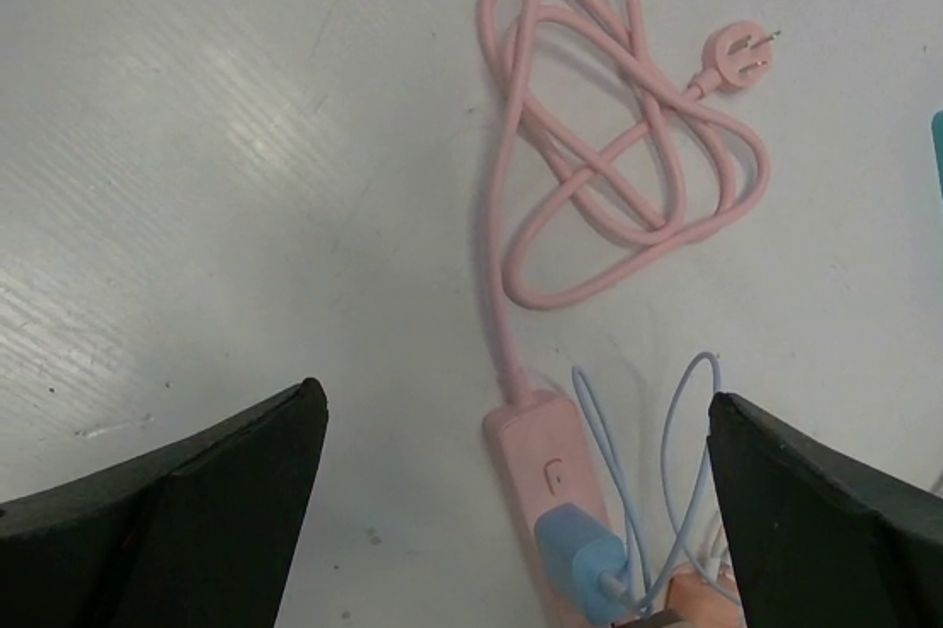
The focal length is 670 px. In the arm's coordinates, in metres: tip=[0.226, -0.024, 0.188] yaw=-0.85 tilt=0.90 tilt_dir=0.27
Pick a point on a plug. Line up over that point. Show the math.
Plug: at (739, 48)
Going straight down, the gripper lands at: (345, 325)
Gap right in the picture ~ 0.208 m
Gap up in the picture ~ 0.147 m
Picture right, in the arm's axes = (cos(yaw), sin(yaw)) = (cos(-0.85), sin(-0.85)) = (0.660, -0.751)
Picture up, in the arm's axes = (-sin(yaw), cos(yaw)) = (0.751, 0.660)
Move = gap right * picture right + gap up * picture up = 0.208 * (0.660, -0.751) + 0.147 * (0.751, 0.660) = (0.248, -0.059) m
Goal = tip + move = (0.226, -0.024) + (0.248, -0.059) = (0.474, -0.083) m
Length of the move = sqrt(0.248**2 + (-0.059)**2) = 0.255 m
Already lined up (within 0.02 m)? 0.255 >= 0.02, so no
